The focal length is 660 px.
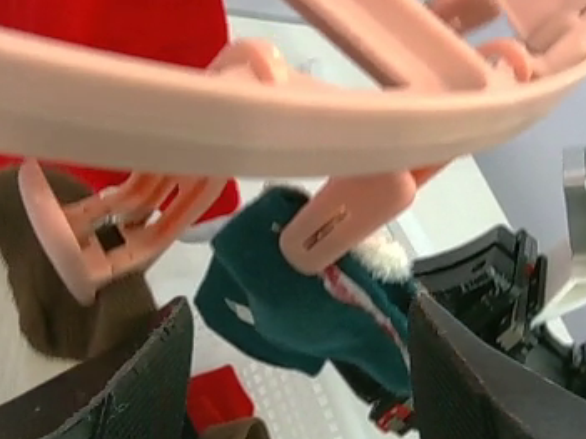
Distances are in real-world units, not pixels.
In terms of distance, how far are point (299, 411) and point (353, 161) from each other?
51.3 centimetres

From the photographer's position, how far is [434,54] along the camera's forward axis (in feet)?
0.353

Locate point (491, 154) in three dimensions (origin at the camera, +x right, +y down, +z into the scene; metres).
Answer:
(0.296, -0.097, 0.971)

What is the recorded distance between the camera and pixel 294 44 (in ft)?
2.864

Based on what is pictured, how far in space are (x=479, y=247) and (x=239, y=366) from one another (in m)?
0.303

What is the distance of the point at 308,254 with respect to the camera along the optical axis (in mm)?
155

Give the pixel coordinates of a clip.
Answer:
(343,216)

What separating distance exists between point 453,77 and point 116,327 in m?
0.080

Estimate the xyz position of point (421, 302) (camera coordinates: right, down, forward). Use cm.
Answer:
(2.7, 1.8, 13.9)

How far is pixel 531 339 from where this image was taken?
26.5 centimetres

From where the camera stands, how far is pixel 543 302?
0.277 meters

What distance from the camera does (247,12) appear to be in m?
0.866

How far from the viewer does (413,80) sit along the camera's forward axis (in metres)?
0.107

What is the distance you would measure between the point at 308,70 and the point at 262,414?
1.559ft

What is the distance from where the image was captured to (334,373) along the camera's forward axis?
0.619 m
